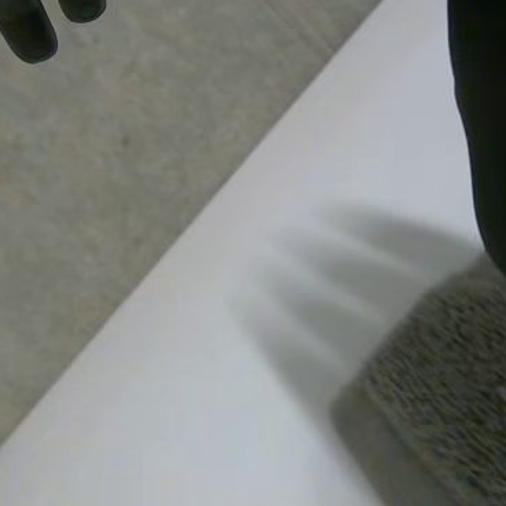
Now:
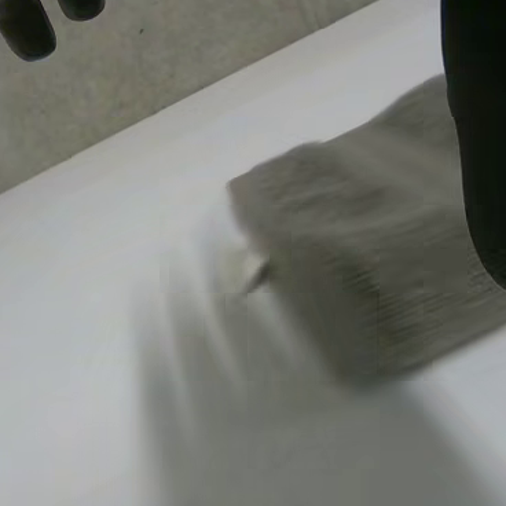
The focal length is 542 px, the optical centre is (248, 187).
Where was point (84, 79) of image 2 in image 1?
[79, 228]
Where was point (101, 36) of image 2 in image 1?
[79, 169]
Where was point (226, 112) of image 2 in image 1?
[273, 202]
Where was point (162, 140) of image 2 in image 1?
[207, 273]
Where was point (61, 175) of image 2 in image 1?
[94, 363]
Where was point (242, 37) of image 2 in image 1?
[249, 100]
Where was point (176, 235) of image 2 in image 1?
[306, 460]
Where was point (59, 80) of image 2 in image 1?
[50, 242]
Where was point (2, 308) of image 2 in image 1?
out of view
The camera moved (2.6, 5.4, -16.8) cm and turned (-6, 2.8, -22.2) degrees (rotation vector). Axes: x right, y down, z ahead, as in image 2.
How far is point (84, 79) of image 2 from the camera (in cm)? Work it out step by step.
Same point in image 1: (79, 228)
Lens distortion: small
Without the rotation = (79, 228) rotated by (6, -2.8, 22.2) degrees = (57, 99)
Parallax in x = 57 - 84 = -27 px
Pixels from centre = 57 - 248 = -191 px
Depth = (focal length * move right - pixels from centre * move ahead) / parallax = (542 * 2.6 - (-191) * (-16.8)) / (-27) = (1409.2 - 3208.8) / (-27) = -1799.6 / (-27) = 66.7 cm
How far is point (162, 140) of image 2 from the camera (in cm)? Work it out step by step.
Same point in image 1: (207, 273)
Lens distortion: small
Without the rotation = (207, 273) rotated by (6, -2.8, 22.2) degrees = (163, 191)
Parallax in y = 191 - 140 = 51 px
Pixels from centre = 191 - 187 = 4 px
Depth = (focal length * move down - pixels from centre * move ahead) / parallax = (542 * 5.4 - 4 * (-16.8)) / 51 = (2926.8 - (-67.2)) / 51 = 2994 / 51 = 58.7 cm
